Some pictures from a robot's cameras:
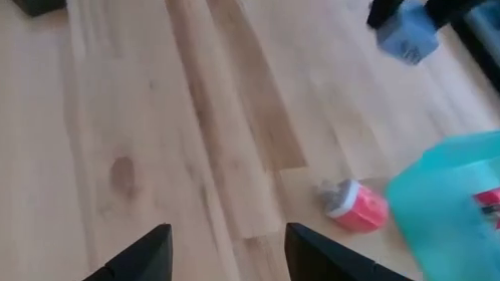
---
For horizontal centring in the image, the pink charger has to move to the left.
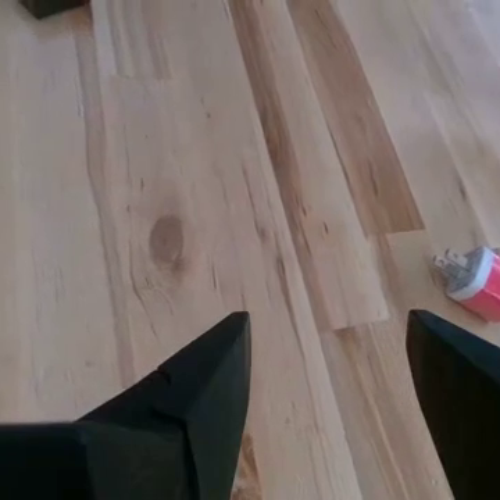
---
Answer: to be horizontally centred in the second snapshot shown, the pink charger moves left.
